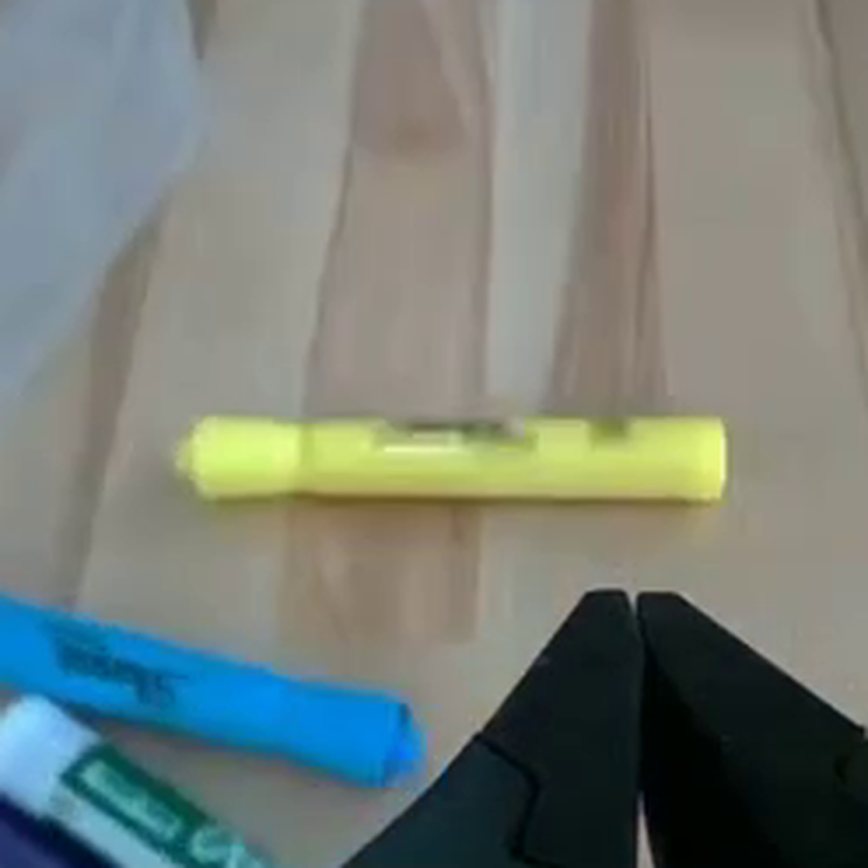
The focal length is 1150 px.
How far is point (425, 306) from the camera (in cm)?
28.8
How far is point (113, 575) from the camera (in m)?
0.25
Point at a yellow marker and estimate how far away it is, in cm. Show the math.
Location: (533, 460)
Opposite edges: (176, 458), (722, 458)
Apparent size = 722 - 176 = 546 px
Physical size ≈ 12.2 cm
Distance from the camera = focal length × physical size / apparent size = 1150 × 12.2 / 546 = 25.7 cm
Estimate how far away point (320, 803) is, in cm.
22.3
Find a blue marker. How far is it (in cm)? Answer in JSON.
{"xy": [19, 645], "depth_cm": 22.1}
